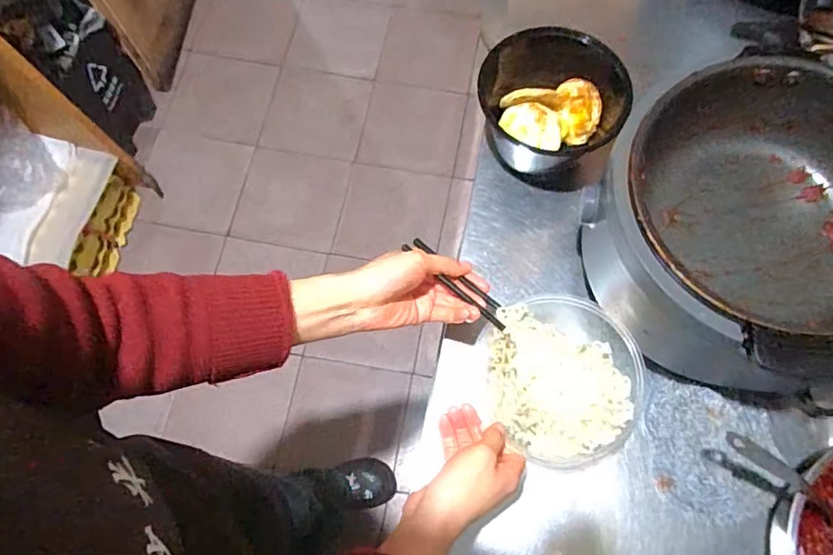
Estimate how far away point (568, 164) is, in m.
0.593
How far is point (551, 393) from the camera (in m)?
0.482
